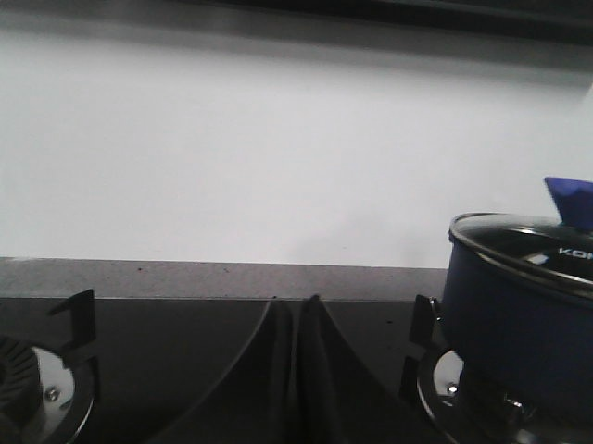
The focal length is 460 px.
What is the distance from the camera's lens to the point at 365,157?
557mm

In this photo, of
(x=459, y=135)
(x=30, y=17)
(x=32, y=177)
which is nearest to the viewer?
(x=30, y=17)

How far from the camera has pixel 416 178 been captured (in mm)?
575

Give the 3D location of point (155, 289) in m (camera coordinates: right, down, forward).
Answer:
(-0.157, 0.095, 0.508)

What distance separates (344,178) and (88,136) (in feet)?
0.968

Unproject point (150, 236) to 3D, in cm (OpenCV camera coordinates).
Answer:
(-17.7, 4.0, 55.4)

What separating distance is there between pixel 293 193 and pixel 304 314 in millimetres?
462

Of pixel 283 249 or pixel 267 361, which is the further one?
pixel 283 249

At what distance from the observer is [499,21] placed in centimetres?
46.7

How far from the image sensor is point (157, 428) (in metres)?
0.333

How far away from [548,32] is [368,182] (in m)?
0.247

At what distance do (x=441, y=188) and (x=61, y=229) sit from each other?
0.463m

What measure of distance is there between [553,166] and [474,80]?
164mm

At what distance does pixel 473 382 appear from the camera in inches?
14.02

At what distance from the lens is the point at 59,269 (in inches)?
20.67

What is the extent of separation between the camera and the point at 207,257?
0.574 meters

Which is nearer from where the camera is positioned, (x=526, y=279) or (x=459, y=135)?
(x=526, y=279)

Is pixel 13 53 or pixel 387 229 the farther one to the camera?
pixel 387 229

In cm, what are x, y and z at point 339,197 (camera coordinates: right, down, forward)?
(5.3, -0.8, 57.0)

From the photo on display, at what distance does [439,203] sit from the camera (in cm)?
59.2

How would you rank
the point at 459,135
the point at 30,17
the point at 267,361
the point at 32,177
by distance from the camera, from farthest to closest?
the point at 459,135
the point at 32,177
the point at 30,17
the point at 267,361

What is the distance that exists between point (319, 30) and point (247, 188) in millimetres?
196

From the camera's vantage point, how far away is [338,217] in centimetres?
57.9
